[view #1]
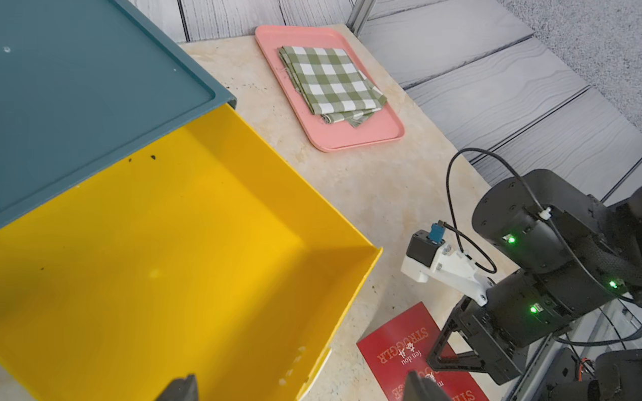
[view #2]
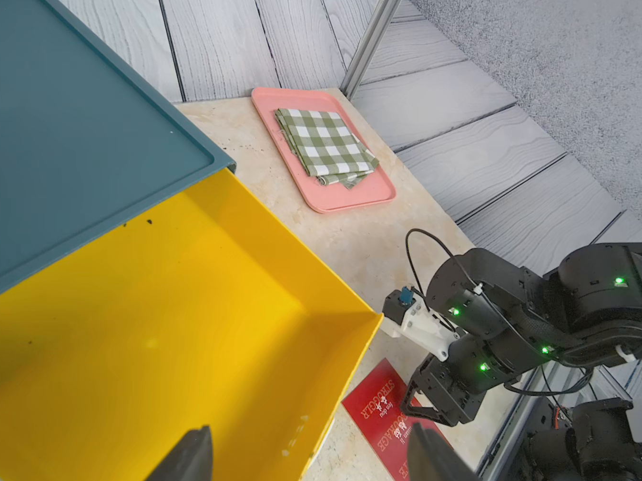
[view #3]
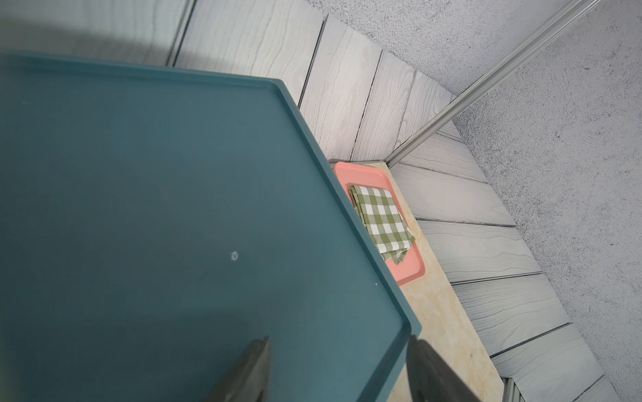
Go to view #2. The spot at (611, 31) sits 54 centimeters from the camera.
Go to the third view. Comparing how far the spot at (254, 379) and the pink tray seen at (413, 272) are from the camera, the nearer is the spot at (254, 379).
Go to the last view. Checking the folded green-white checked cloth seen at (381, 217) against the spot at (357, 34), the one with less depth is the spot at (357, 34).
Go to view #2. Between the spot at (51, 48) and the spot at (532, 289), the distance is 40 centimeters.
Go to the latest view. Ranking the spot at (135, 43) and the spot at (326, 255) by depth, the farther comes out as the spot at (135, 43).
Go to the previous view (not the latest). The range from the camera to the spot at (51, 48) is 21 centimeters.
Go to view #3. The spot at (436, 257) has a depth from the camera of 72 centimeters.
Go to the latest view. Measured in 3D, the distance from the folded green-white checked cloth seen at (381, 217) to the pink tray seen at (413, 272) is 15 centimeters.
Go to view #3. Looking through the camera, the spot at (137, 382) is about 8 centimeters away.
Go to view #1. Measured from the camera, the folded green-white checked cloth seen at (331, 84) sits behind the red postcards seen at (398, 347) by 23 centimeters.
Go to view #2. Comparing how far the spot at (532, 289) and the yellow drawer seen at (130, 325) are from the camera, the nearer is the yellow drawer seen at (130, 325).
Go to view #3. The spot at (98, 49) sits 21 centimeters from the camera.
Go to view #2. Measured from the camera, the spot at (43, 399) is 17 centimeters away.
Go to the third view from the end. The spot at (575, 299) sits 29 centimeters from the camera.
